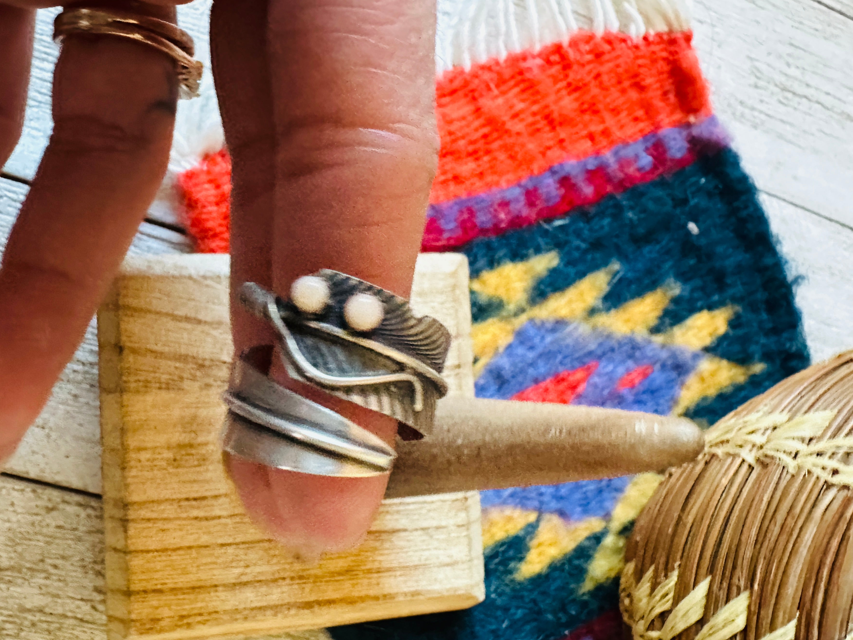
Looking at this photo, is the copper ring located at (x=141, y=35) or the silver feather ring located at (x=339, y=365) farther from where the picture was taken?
The copper ring.
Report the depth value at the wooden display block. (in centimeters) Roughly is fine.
19 cm.
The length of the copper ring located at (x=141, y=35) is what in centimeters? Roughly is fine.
2 cm.
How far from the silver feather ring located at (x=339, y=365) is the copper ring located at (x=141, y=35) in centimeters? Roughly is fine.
7 cm.
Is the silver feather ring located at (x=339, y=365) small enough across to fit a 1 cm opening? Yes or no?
No.
